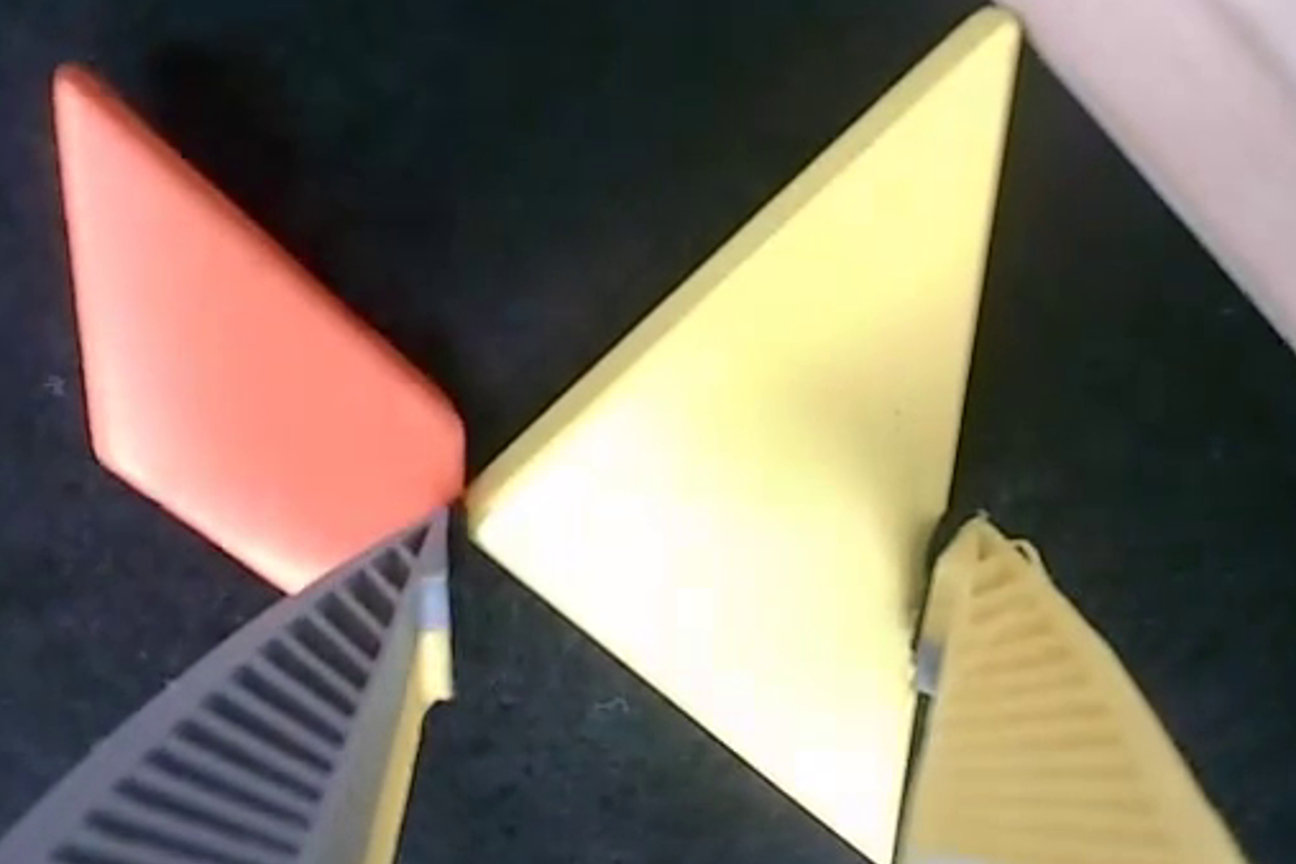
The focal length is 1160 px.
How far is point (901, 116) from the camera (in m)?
0.103
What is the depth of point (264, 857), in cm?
8.1
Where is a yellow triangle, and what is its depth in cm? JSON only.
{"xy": [729, 497], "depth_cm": 12.0}
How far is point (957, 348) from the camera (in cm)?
11.3
